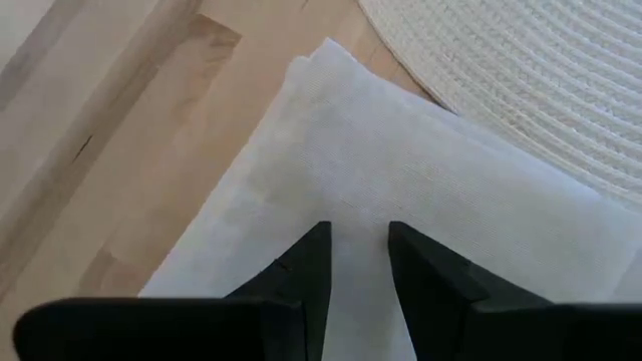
What's the camera depth reading for the point at (20, 275)? 124 mm
Let me know the depth of the point at (386, 166). 115 mm
Using depth, how far is the point at (459, 175) from the point at (386, 166)? 25 mm
At what distance from the camera does the point at (566, 116) appear? 116 mm
Tell me the distance between the point at (566, 116) and the point at (210, 118). 134 mm
distance camera the point at (289, 234) 119 mm
Give the depth of the point at (210, 118) relative to the camera. 130 mm
